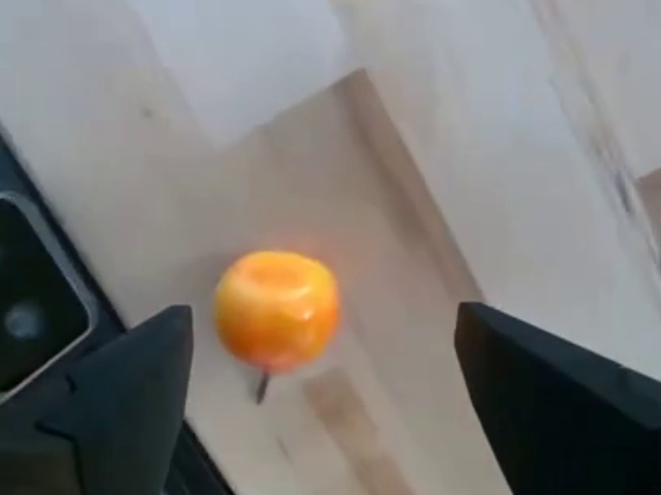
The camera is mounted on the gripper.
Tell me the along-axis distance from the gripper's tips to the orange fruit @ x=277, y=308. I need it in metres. about 0.009 metres
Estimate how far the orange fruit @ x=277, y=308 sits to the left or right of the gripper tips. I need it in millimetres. left 12 millimetres
